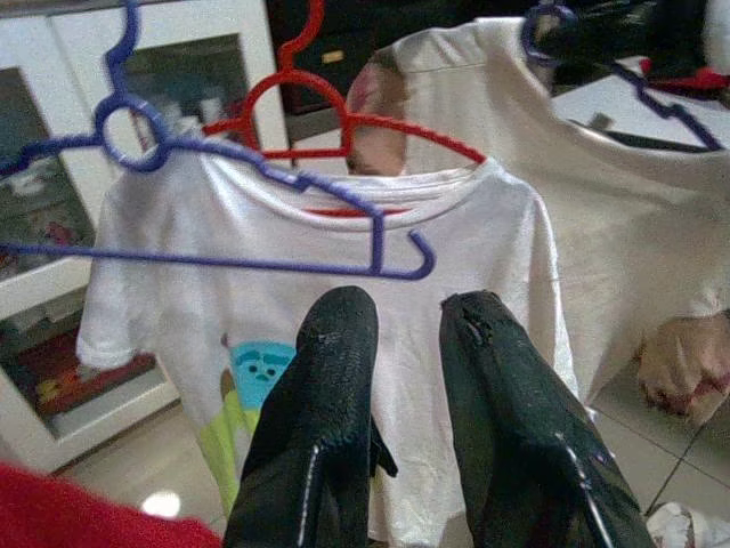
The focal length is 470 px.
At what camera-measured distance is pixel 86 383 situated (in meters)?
0.992

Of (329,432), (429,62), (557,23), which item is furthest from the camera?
(429,62)

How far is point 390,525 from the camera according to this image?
0.514 m

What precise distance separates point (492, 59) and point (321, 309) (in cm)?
35.4

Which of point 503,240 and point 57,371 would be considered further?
point 57,371

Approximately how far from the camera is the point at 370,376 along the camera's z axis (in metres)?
0.075

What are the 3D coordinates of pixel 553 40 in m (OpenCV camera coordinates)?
(0.123, -0.157, 0.307)

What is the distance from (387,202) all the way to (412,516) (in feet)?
1.198

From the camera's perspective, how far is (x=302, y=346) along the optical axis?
7.8 centimetres

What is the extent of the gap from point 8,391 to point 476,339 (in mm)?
1053

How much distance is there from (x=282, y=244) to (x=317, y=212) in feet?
0.112

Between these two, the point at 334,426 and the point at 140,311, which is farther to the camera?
the point at 140,311

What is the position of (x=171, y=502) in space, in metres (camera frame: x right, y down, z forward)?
(-0.391, 0.449, 0.912)

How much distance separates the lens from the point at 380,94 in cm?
44.9

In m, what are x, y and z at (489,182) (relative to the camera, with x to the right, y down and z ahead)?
(0.081, -0.063, 0.311)

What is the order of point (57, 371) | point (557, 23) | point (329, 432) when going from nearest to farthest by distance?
point (329, 432) → point (557, 23) → point (57, 371)

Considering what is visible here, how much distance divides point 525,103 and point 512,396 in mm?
364

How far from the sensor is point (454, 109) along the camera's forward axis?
41.5cm

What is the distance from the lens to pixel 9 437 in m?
0.886

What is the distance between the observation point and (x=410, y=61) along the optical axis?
1.361 feet

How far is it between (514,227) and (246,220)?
189 millimetres

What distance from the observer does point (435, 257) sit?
334 millimetres

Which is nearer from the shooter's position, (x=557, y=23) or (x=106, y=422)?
(x=557, y=23)
